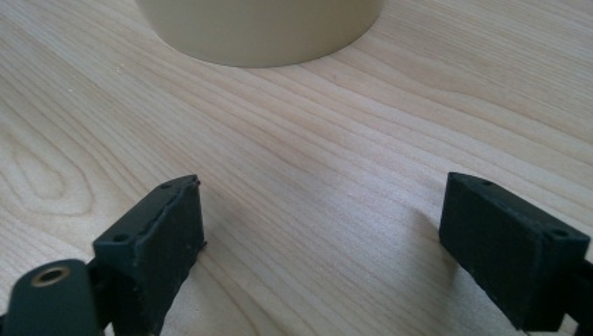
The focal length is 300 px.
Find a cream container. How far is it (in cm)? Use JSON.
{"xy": [259, 27], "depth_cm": 12.1}
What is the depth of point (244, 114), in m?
0.126
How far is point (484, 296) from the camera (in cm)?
9.2
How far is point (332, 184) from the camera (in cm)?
11.1
